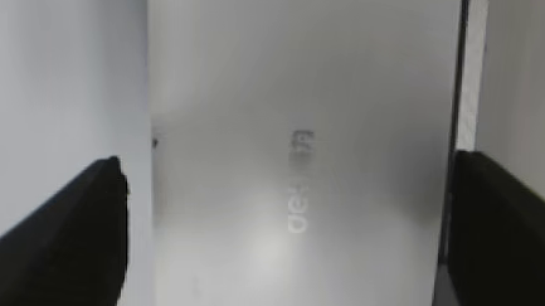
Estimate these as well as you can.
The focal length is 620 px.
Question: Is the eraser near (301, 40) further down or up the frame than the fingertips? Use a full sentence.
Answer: In the frame, the eraser near (301, 40) appears further up.

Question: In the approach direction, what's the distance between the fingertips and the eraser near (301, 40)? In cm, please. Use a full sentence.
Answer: Moving straight along its axis, the tool tip reaches the level of the eraser near (301, 40) after 1.9 centimeters.

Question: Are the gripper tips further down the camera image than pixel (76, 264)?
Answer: No.

